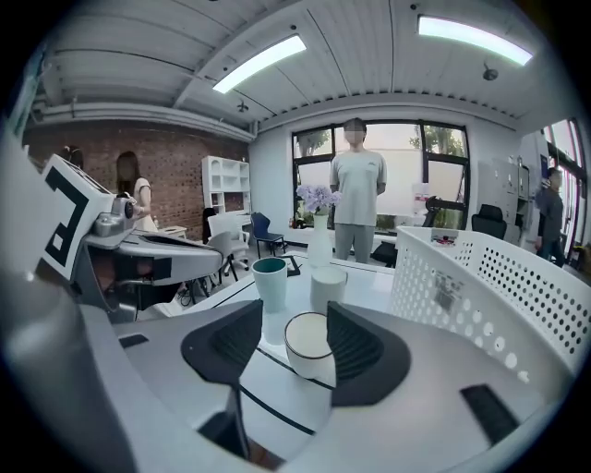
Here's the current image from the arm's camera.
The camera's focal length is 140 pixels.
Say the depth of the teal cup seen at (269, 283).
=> The camera is 0.9 ft from the teal cup seen at (269, 283).
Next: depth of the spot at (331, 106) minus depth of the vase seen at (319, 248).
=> It's 4.7 ft deeper.
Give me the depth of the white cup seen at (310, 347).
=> It's about 0.5 ft away.
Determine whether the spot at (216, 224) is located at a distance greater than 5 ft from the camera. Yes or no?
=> yes
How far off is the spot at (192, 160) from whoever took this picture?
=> Its depth is about 6.7 ft.
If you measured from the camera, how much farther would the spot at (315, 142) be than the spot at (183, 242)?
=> Depth difference is 8.3 ft.
